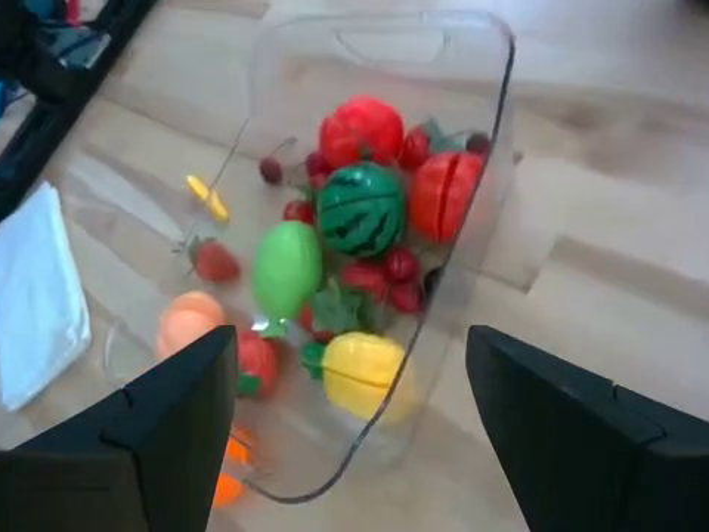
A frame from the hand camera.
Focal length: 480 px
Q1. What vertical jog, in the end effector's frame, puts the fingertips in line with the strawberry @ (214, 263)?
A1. 7.7 cm down

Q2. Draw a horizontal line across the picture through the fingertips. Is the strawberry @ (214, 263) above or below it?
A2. above

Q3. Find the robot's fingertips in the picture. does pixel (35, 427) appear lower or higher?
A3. lower

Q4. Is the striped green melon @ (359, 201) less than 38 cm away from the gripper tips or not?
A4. yep

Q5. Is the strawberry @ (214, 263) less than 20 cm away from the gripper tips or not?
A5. nope

